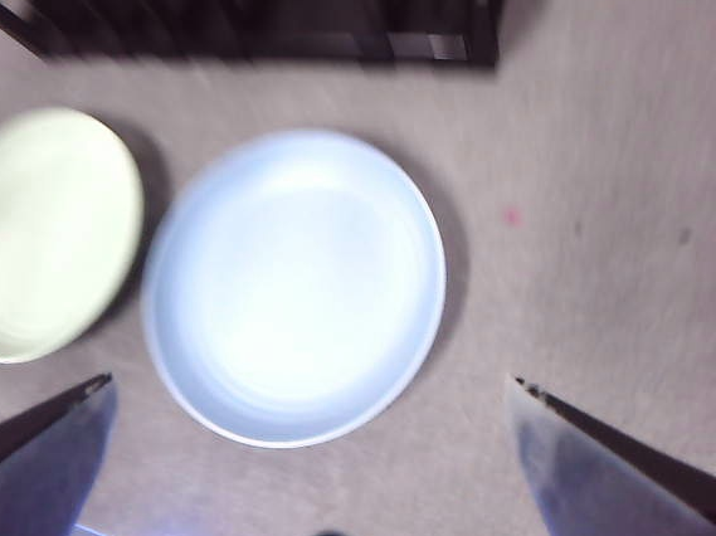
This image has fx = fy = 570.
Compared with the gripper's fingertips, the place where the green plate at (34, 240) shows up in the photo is higher.
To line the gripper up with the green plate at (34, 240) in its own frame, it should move 23.2 centimeters left and 6.5 centimeters down.
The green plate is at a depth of 46.0 centimeters.
